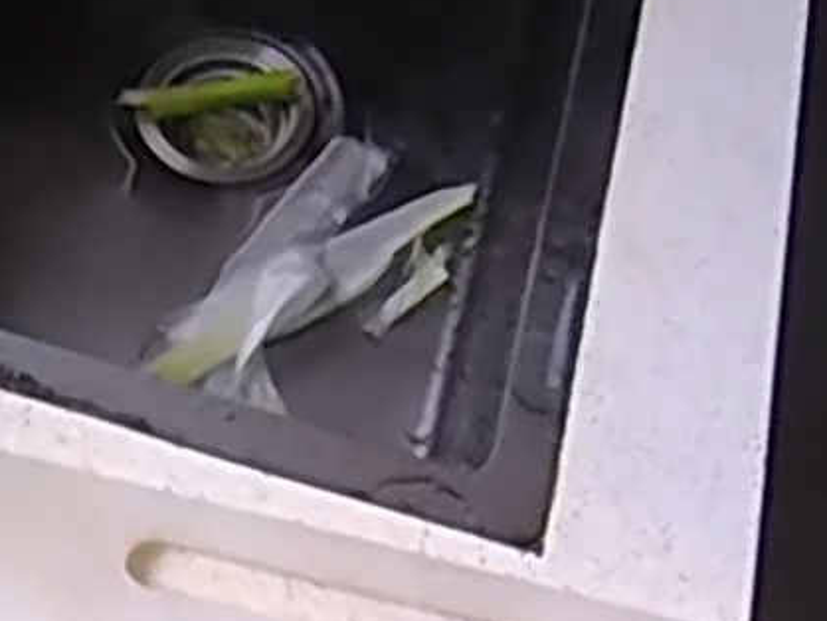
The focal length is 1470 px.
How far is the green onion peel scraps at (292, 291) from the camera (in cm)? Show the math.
Opposite edges: (385, 152), (174, 384)
True size ≈ 18.1 cm
Size in the image = sqrt((385 - 174)^2 + (384 - 152)^2) = 314 px
Distance = focal length * true size / size in the image = 1470 * 18.1 / 314 = 84.7 cm
